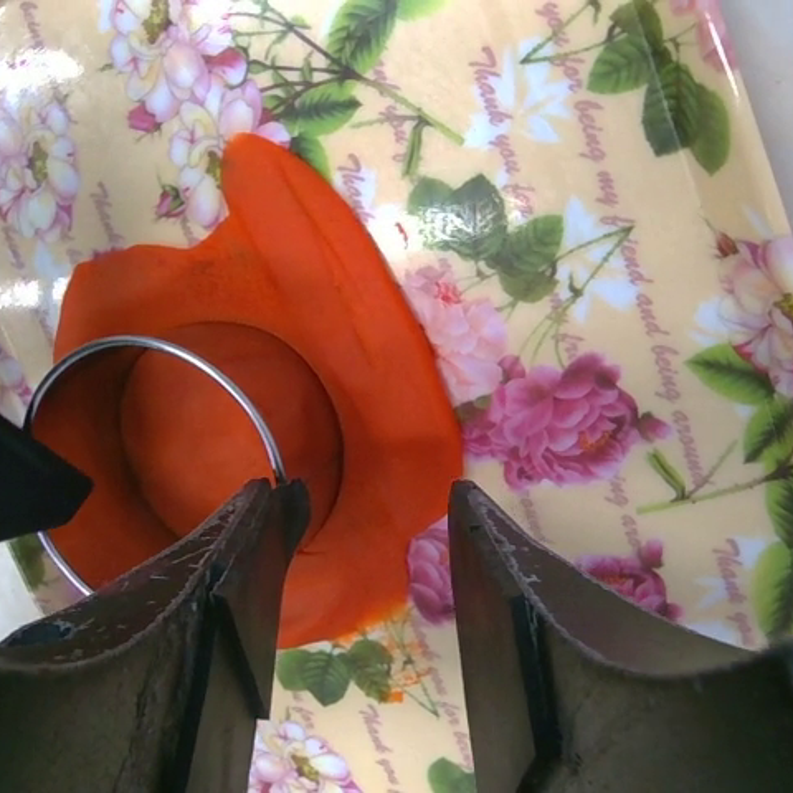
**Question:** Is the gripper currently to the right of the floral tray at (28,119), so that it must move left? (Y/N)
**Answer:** Y

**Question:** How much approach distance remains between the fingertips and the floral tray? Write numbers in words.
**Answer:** ninety-seven millimetres

